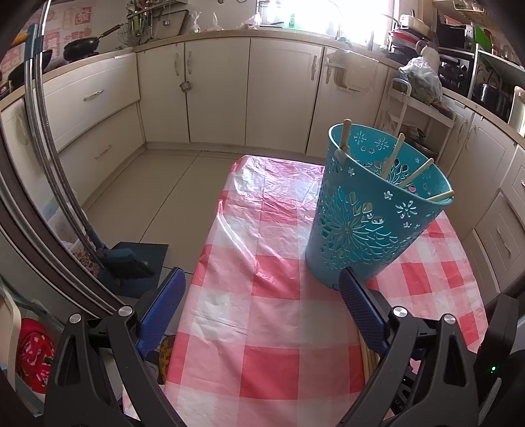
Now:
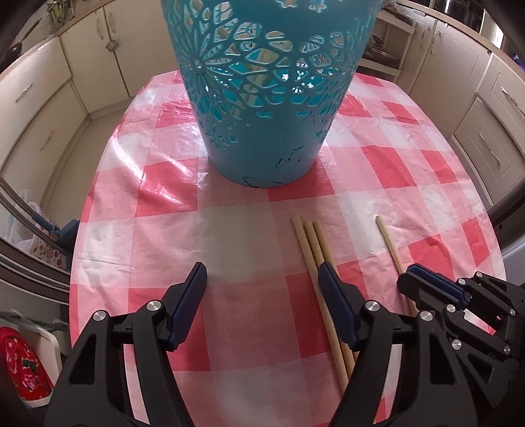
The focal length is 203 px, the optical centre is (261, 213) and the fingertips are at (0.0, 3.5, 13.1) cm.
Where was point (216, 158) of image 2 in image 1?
[317, 267]
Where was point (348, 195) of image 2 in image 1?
[388, 301]
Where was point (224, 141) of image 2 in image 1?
[334, 266]
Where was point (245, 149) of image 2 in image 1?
[345, 273]
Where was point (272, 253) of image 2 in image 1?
[343, 333]
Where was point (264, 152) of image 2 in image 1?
[355, 276]
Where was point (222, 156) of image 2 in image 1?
[326, 270]
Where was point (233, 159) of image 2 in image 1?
[333, 274]
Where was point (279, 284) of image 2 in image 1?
[344, 351]
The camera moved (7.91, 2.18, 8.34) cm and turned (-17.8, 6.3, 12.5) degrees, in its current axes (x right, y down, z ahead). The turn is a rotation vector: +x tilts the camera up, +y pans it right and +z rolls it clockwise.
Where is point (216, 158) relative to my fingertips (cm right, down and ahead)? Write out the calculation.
In image 1: (317, 267)
Lens distortion: too large to triangulate
Depth ≈ 14.7 cm
Right of the camera ≈ -3.4 cm
Down from the camera ≈ -4.2 cm
Offset = (right, down, depth) - fingertips = (-3.4, -4.2, 14.7) - (0.0, 3.5, 13.1) = (-3.4, -7.7, 1.6) cm
If I closed now, would that point be between the fingertips? no
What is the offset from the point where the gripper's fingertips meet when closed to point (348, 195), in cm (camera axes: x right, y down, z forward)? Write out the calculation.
In image 1: (388, 301)
Lens distortion: too large to triangulate
Depth ≈ 15.8 cm
Right of the camera ≈ 7.3 cm
Down from the camera ≈ -1.5 cm
Offset = (right, down, depth) - fingertips = (7.3, -1.5, 15.8) - (0.0, 3.5, 13.1) = (7.3, -5.0, 2.7) cm
If I closed now, would that point be between the fingertips? no
